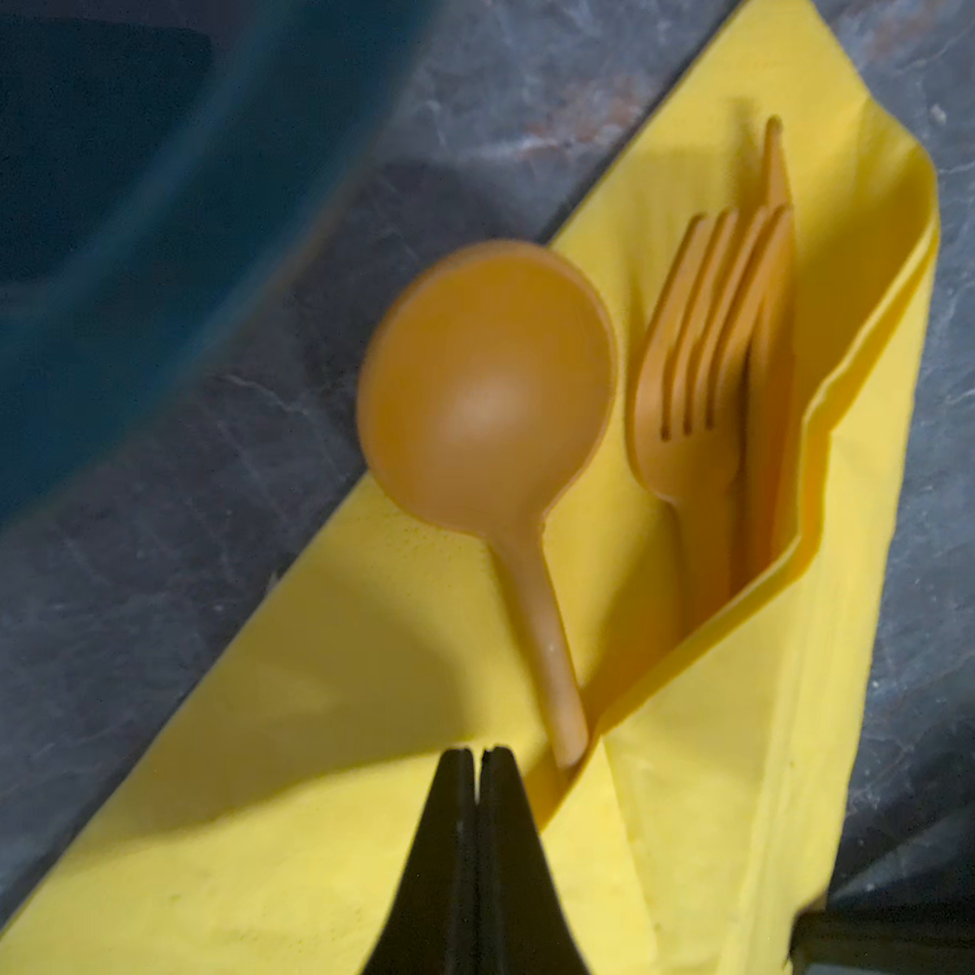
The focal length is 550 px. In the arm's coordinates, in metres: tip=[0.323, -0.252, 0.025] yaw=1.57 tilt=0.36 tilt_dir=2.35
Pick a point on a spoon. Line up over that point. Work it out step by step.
Spoon: pixel (483, 411)
Spot straight below the gripper: (454, 740)
Error right in the picture ≈ 0.002 m
Error up in the picture ≈ 0.061 m
Picture right, in the arm's axes = (cos(yaw), sin(yaw)) = (cos(1.57), sin(1.57)) = (0.001, 1.000)
Picture up, in the arm's axes = (-sin(yaw), cos(yaw)) = (-1.000, 0.001)
Move = error right × picture right + error up × picture up = 0.002 × (0.001, 1.000) + 0.061 × (-1.000, 0.001) = (-0.061, 0.002) m
New position = tip + move = (0.323, -0.252) + (-0.061, 0.002) = (0.262, -0.250) m
Distance to move = √((-0.061)² + 0.002²) = 0.061 m
Lined up before the move (within 0.02 m)? 0.061 ≥ 0.02, so no
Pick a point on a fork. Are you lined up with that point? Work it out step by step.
Fork: pixel (688, 391)
Spot straight below the gripper: (454, 740)
Error right in the picture ≈ 0.042 m
Error up in the picture ≈ 0.062 m
Picture right, in the arm's axes = (cos(yaw), sin(yaw)) = (cos(1.57), sin(1.57)) = (0.001, 1.000)
Picture up, in the arm's axes = (-sin(yaw), cos(yaw)) = (-1.000, 0.001)
Move = error right × picture right + error up × picture up = 0.042 × (0.001, 1.000) + 0.062 × (-1.000, 0.001) = (-0.062, 0.042) m
New position = tip + move = (0.323, -0.252) + (-0.062, 0.042) = (0.261, -0.210) m
Distance to move = √((-0.062)² + 0.042²) = 0.075 m
Lined up (within 0.02 m)? 0.075 ≥ 0.02, so no
